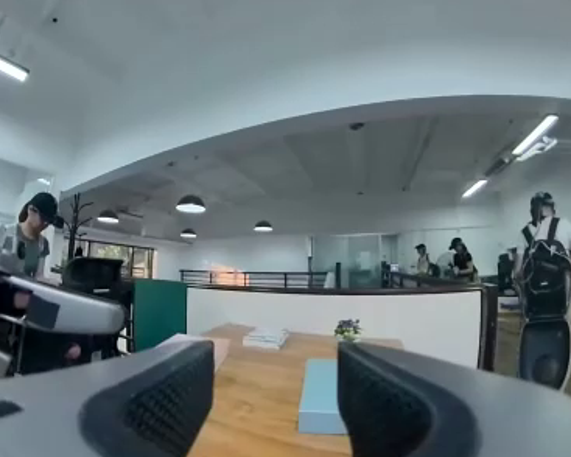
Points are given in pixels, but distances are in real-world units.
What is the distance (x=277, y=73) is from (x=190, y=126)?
874mm

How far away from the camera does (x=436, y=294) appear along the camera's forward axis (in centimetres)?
106.3

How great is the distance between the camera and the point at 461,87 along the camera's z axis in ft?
3.900

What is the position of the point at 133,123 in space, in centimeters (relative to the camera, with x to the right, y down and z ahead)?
(-171.8, -119.5, 220.3)

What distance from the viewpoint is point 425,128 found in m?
3.603

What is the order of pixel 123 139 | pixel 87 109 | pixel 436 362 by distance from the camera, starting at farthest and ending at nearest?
pixel 87 109 > pixel 123 139 > pixel 436 362

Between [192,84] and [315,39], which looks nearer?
[315,39]

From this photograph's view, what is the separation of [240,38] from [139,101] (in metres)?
1.383

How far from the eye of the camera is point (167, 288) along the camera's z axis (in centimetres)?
162.3

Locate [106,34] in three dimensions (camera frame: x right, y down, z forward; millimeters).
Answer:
(-2122, -2344, 1852)

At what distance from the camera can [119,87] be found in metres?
2.480

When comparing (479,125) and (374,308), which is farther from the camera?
(479,125)

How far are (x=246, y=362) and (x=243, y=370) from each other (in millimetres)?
68

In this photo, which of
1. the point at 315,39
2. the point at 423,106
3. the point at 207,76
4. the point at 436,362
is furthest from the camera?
the point at 207,76

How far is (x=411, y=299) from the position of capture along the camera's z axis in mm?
1100

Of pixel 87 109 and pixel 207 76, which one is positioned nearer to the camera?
pixel 207 76

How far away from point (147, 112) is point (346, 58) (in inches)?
81.50

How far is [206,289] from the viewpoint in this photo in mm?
1490

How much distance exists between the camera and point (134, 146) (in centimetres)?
210.7

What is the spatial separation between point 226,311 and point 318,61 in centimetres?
194.2

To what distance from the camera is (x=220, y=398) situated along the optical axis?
0.547 m

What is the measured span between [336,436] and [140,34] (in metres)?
3.648

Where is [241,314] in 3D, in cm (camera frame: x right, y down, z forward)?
(-26.5, 53.5, 137.9)
